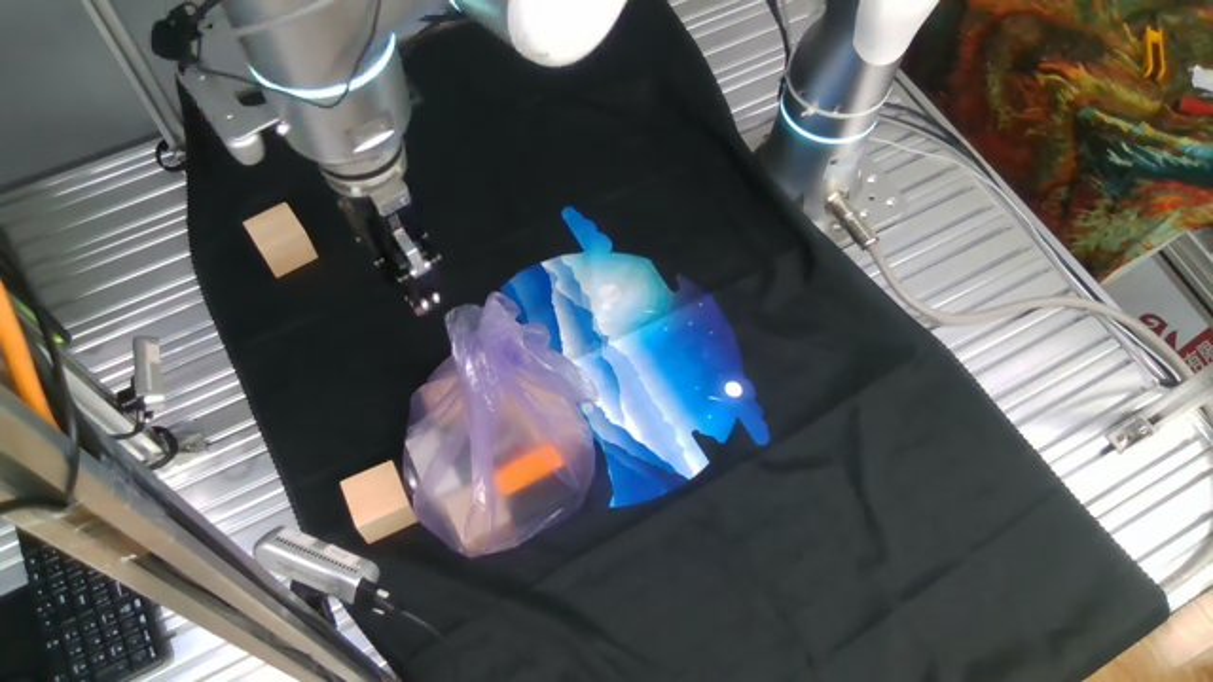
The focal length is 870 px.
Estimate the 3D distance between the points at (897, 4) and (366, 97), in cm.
56.8
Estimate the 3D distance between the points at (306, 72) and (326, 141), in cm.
6.5
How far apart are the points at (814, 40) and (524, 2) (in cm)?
57.4
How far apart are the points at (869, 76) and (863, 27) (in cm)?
8.4
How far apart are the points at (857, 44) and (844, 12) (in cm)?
4.0
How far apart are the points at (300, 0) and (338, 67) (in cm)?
5.6
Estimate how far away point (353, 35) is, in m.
0.552
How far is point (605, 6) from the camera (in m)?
0.550
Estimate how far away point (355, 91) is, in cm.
59.4
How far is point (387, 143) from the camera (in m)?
0.643
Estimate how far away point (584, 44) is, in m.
0.559
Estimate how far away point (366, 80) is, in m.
0.590
